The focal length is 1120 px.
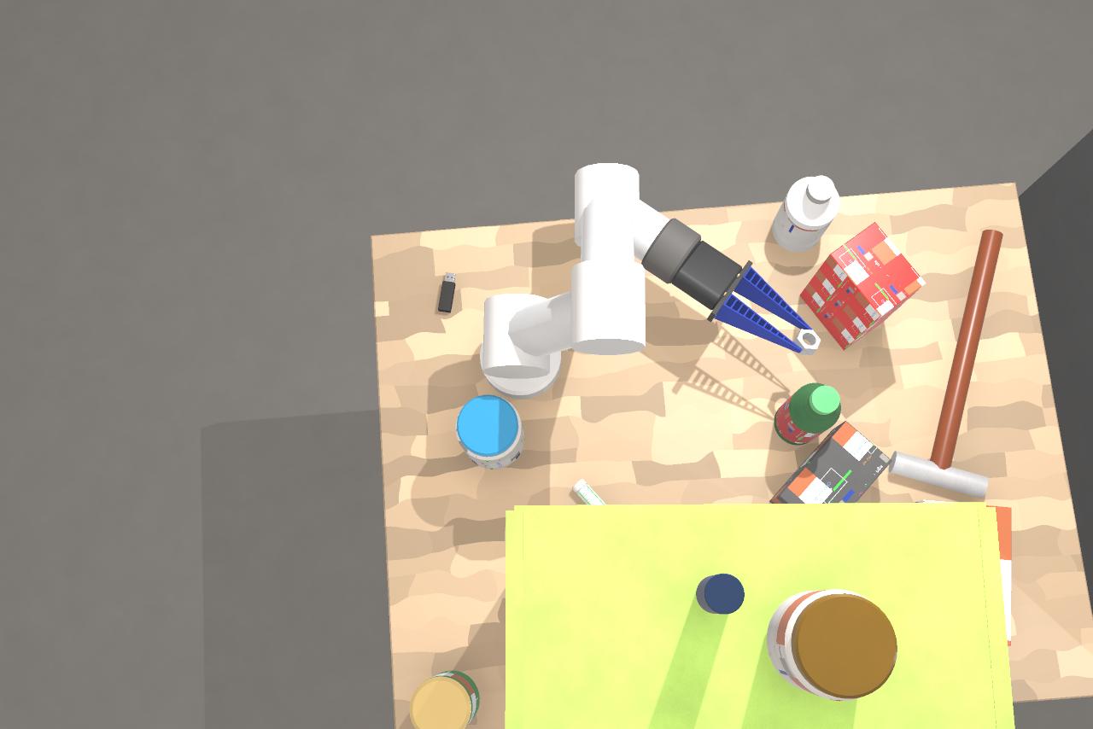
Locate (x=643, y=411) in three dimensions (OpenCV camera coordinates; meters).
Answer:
(0.119, 0.058, 1.378)

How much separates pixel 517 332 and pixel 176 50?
1.31 meters

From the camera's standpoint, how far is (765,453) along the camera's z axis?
1364mm

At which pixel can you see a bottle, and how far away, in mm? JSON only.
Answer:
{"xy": [805, 213], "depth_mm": 1310}

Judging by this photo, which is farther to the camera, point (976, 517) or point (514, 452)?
point (514, 452)

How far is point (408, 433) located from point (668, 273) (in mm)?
374

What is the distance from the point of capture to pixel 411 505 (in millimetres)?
1360

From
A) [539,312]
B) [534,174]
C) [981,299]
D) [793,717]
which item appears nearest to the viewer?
[793,717]

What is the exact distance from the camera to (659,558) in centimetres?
81.3

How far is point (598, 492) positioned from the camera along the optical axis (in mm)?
1358

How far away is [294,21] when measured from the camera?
2185 millimetres

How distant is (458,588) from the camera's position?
52.67 inches

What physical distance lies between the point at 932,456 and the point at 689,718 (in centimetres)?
67.4

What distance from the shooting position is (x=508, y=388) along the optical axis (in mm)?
1352

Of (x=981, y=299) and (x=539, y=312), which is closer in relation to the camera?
(x=539, y=312)

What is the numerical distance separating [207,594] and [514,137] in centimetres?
100.0

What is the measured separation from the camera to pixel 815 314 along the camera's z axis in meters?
1.40

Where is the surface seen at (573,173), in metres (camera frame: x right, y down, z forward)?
(0.050, -0.358, 2.107)
